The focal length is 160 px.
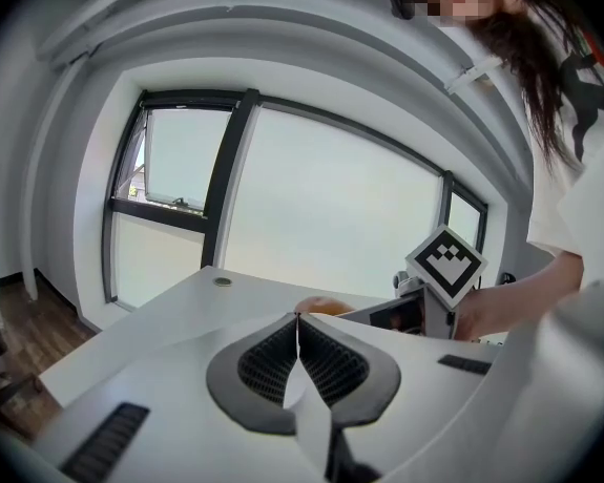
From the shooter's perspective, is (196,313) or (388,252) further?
(388,252)

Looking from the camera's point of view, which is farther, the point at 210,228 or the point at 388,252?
the point at 388,252

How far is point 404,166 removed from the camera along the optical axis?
3.399 ft

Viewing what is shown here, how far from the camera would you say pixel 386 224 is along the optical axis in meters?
1.068

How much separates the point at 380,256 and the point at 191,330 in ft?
3.809

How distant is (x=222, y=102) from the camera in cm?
72.8

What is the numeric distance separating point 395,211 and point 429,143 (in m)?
0.556

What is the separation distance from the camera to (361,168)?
38.77 inches

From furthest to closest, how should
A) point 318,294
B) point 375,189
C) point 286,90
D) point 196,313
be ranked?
point 375,189 → point 286,90 → point 318,294 → point 196,313

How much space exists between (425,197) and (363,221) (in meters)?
0.652

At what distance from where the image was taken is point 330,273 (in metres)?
1.050

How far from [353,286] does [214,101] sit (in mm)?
1569

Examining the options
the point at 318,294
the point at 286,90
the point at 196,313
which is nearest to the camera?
the point at 196,313

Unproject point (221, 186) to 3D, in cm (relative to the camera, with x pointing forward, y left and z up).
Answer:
(78.6, 44.6, 30.3)

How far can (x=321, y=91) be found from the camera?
0.678 metres

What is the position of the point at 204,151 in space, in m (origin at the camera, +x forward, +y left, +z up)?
(0.899, 0.679, 0.623)

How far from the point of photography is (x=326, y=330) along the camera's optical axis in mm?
78

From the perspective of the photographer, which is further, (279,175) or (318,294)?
(279,175)

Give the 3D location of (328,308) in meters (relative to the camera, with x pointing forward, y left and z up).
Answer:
(0.166, -0.029, -0.073)

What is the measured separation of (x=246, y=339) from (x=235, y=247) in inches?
37.19

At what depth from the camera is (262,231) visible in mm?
943

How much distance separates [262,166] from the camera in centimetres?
88.7

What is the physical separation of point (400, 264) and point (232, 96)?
5.577 feet
